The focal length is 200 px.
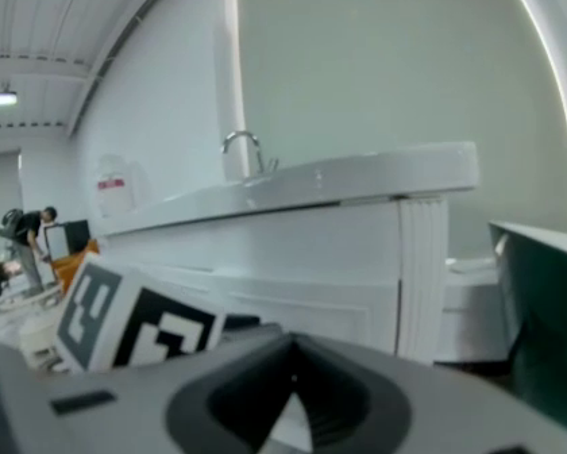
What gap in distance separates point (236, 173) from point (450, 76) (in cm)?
101.7

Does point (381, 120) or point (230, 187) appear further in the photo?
point (381, 120)

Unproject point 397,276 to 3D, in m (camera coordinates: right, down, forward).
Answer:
(0.129, 0.055, 0.206)

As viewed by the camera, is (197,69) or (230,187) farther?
(197,69)

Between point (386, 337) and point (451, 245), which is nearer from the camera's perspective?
point (386, 337)

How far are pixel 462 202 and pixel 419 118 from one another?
0.358 m

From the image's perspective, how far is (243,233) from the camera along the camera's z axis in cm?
30.7

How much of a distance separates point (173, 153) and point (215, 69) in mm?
519

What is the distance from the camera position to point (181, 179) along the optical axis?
3.571 feet

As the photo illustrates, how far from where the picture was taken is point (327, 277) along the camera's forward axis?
0.827ft

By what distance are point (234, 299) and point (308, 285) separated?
0.153m

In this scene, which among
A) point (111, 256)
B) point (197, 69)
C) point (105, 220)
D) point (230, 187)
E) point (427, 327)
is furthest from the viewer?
point (197, 69)

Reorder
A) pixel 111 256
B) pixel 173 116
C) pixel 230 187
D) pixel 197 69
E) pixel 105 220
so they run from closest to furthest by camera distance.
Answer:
pixel 230 187
pixel 105 220
pixel 111 256
pixel 197 69
pixel 173 116

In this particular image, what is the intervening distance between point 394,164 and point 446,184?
5.6 centimetres

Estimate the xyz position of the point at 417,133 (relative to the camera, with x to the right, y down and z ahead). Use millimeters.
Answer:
(503, -362, 649)

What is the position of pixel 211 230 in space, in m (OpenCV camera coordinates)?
(-0.125, 0.005, 0.342)

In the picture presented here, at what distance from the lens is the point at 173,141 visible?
1077 millimetres

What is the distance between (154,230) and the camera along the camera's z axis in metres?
0.436

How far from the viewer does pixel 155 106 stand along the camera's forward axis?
1134 millimetres

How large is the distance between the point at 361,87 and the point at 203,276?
88.4 cm

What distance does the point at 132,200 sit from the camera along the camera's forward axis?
4.615 feet

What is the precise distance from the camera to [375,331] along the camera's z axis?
0.724 feet

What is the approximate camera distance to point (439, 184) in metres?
0.171
